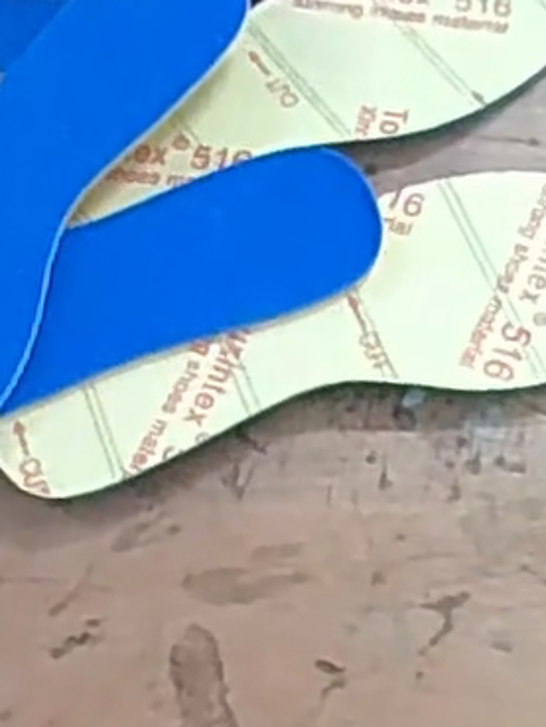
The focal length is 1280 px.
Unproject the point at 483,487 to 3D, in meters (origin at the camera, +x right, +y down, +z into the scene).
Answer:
(0.062, 0.037, 0.378)

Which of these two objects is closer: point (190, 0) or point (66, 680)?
point (66, 680)

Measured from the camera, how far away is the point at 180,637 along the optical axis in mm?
367

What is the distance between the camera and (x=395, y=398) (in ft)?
1.29

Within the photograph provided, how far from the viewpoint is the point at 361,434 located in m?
0.39

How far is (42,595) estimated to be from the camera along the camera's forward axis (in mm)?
375

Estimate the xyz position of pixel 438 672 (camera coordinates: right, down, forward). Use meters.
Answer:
(0.046, 0.086, 0.358)

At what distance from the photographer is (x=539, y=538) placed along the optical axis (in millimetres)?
370

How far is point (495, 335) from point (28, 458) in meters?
0.14

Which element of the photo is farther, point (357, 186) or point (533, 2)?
point (533, 2)

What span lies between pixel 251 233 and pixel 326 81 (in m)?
0.06

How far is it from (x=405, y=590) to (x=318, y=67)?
174mm

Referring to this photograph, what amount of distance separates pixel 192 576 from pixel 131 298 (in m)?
0.09

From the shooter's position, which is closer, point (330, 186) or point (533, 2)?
point (330, 186)

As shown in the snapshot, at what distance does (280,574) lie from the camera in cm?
37.4

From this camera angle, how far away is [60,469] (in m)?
0.37

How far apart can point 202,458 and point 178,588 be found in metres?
0.04

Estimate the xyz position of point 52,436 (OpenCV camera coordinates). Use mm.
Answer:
(-66, 22, 378)

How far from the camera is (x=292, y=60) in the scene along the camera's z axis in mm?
426

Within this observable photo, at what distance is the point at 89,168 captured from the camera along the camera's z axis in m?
0.40

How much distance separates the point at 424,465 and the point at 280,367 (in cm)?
5.2
